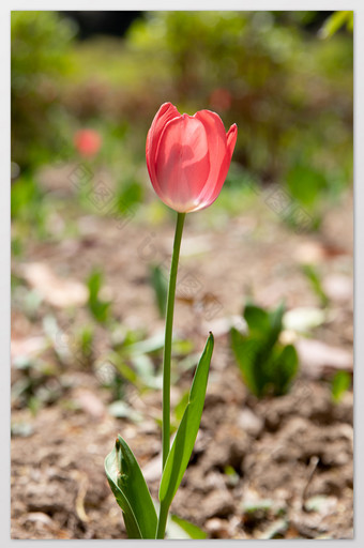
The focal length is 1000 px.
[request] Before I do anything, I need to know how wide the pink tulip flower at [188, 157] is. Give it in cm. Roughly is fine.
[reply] 5 centimetres
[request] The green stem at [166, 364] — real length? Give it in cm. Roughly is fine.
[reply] 21 centimetres
